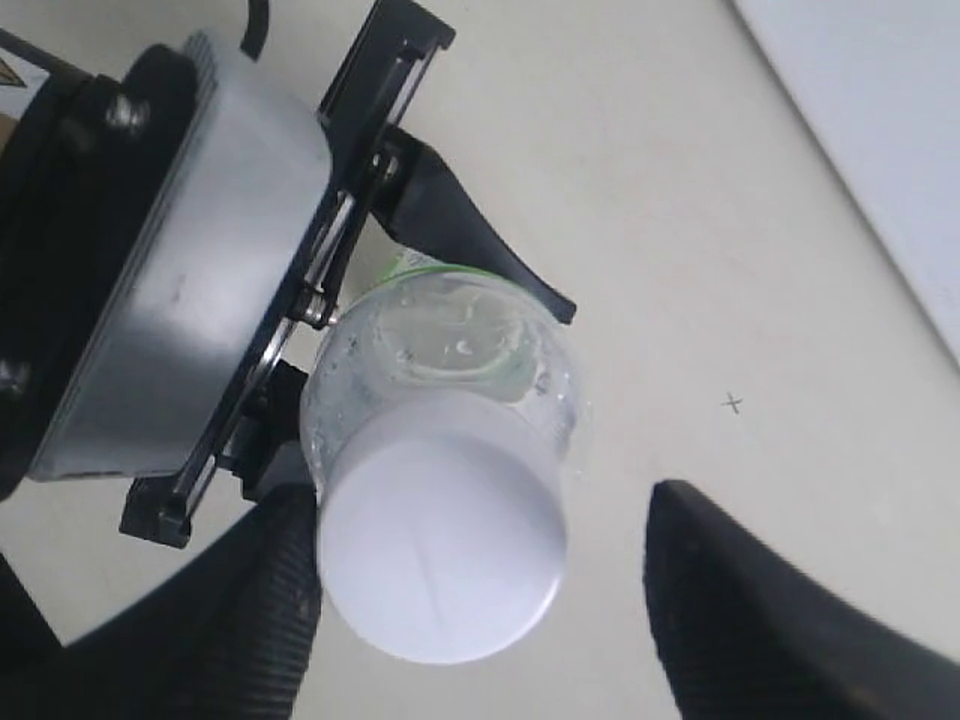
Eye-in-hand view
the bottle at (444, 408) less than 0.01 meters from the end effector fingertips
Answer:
Nope.
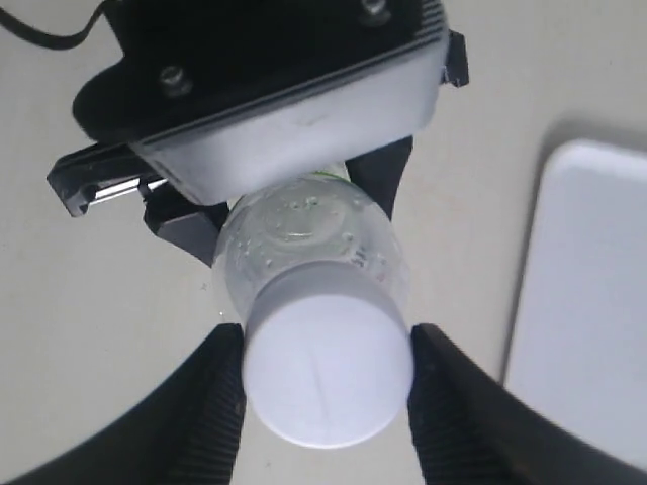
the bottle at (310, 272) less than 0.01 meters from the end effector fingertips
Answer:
Nope.
